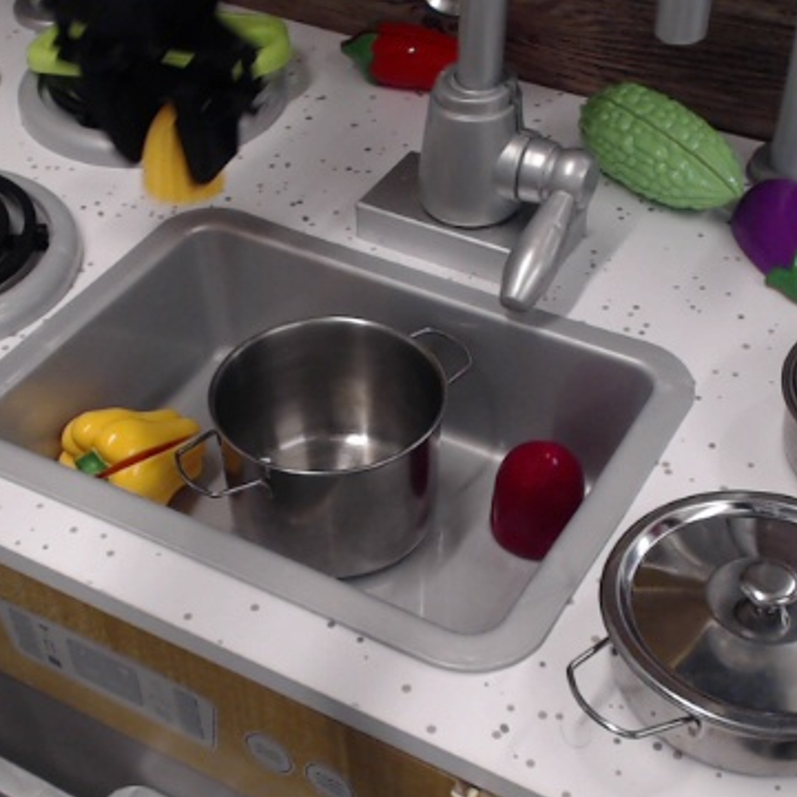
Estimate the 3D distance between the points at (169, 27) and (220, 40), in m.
0.021
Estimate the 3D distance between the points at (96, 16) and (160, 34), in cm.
3.6
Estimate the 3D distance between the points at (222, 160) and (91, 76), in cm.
6.2
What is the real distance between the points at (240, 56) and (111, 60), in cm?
6.8
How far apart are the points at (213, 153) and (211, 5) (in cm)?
5.7
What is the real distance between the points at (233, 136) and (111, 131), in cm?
5.1
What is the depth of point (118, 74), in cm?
55.1
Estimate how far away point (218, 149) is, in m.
0.563
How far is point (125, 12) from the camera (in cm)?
51.3
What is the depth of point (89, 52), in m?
0.545
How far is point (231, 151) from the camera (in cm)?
57.3
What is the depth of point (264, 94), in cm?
53.0
